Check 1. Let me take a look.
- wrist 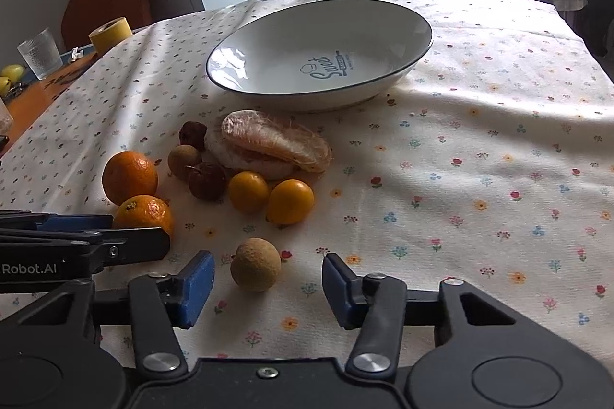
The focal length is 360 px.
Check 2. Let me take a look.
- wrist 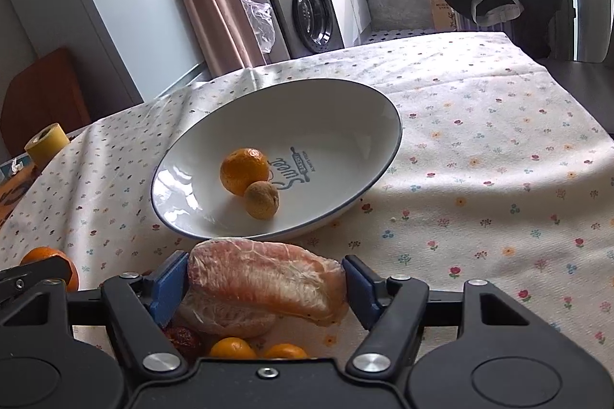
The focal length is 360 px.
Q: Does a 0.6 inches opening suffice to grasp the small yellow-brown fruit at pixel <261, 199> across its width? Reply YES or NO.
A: NO.
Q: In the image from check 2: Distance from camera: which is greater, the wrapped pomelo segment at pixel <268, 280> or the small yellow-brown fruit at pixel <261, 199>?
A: small yellow-brown fruit
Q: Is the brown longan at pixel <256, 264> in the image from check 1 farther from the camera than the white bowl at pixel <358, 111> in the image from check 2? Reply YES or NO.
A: NO.
